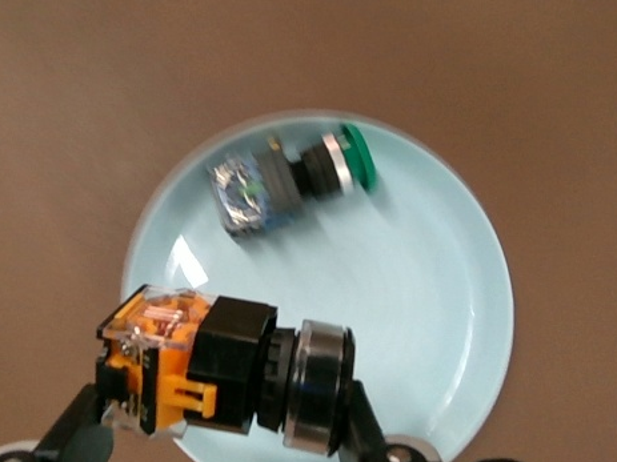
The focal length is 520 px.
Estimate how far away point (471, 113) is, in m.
0.282
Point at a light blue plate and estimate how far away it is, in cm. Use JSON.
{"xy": [399, 262], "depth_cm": 26.3}
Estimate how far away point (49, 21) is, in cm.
31.5
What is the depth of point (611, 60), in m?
0.285
